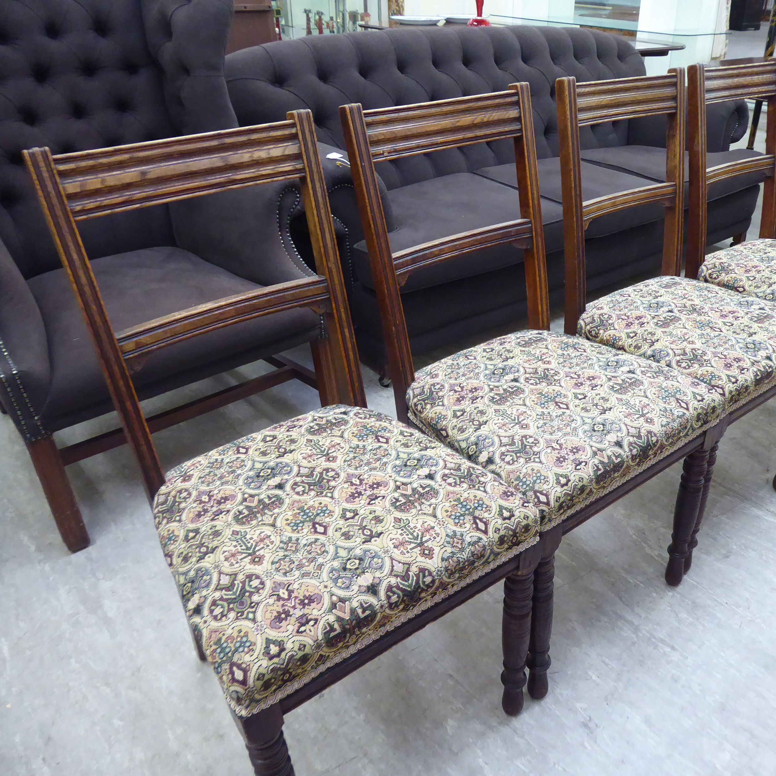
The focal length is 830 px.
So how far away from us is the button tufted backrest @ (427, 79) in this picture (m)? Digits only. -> 2.99
